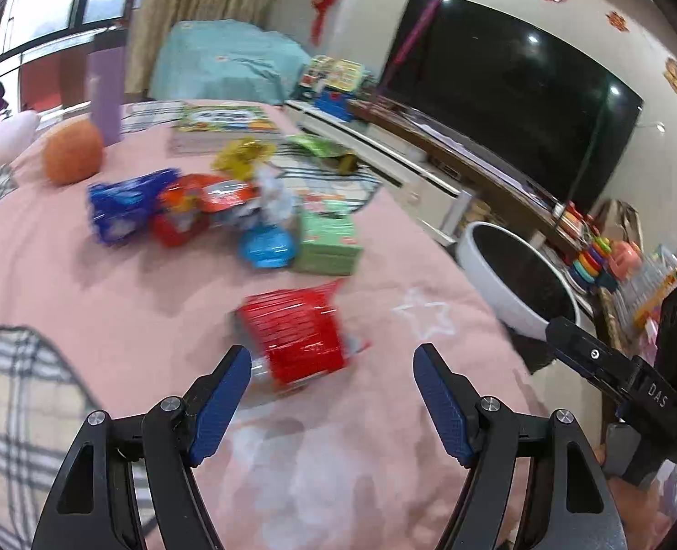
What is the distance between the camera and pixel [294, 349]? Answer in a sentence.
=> Pixel [294, 349] sits 13.4 cm from the camera.
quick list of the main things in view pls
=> Several colorful wrappers, a green box, an orange round fruit, a purple cylinder, a large TV and a white bin are in view.
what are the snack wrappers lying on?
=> pink cloth surface
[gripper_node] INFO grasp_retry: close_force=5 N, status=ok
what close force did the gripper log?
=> 5 N
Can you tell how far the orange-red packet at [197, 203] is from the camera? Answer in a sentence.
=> Seen from the camera, the orange-red packet at [197, 203] lies at a depth of 18.0 cm.
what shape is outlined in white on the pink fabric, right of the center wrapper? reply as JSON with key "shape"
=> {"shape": "star"}
